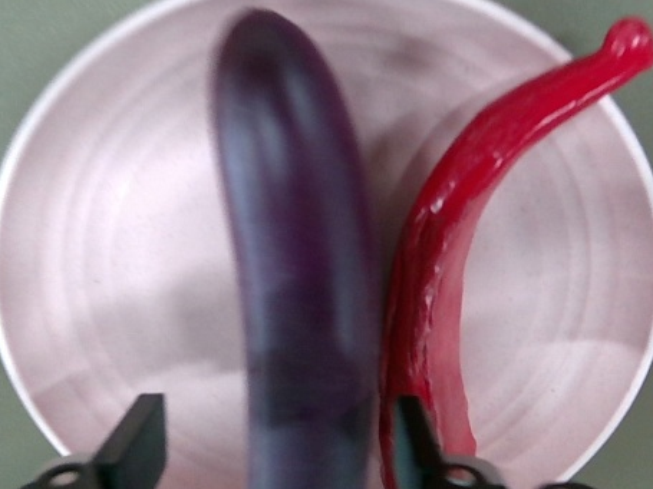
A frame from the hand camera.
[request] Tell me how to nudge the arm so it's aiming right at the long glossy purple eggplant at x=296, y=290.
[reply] right: 0.6 cm, up: 4.5 cm
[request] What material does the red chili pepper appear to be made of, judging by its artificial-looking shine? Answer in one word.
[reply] plastic
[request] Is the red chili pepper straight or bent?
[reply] bent in a curve
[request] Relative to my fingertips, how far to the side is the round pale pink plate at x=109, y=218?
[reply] left: 5.2 cm
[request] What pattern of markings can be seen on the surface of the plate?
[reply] faint concentric rings
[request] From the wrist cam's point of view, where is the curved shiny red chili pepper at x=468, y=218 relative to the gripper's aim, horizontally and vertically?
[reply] right: 5.4 cm, up: 6.0 cm
